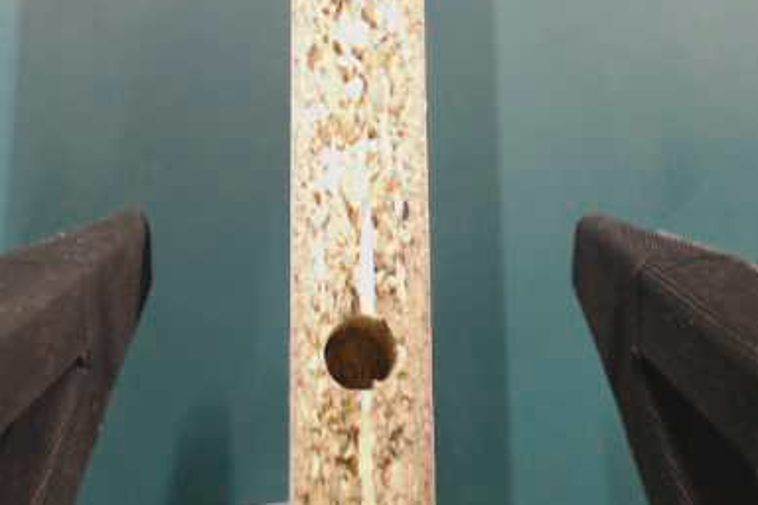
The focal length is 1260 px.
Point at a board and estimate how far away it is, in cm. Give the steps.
Location: (362, 24)
Edges: (291, 172), (429, 172)
Size in the image = 429 − 291 = 138 px
Physical size ≈ 1.5 cm
Depth = focal length × physical size ÷ size in the image = 1260 × 1.5 ÷ 138 = 13.7 cm
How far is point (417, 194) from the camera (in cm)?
13.4
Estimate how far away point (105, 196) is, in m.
0.188
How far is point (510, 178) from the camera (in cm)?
19.2
